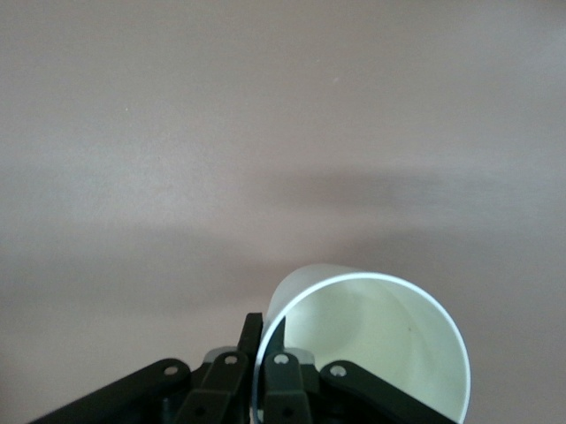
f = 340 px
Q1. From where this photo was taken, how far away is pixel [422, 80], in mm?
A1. 297

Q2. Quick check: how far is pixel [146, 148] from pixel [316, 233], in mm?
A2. 163

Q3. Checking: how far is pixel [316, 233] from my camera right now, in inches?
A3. 12.0

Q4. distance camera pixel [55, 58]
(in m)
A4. 0.278

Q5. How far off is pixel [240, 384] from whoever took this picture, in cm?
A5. 10.8

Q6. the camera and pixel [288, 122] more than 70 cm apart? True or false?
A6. False.

